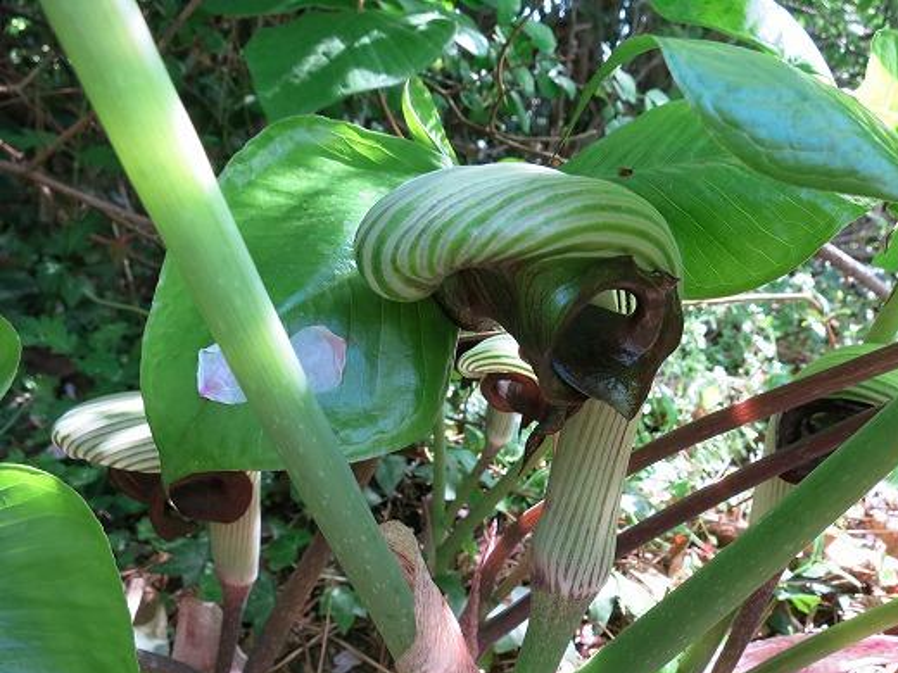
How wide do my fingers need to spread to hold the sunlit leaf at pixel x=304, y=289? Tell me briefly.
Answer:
It measures about 7.4 centimetres.
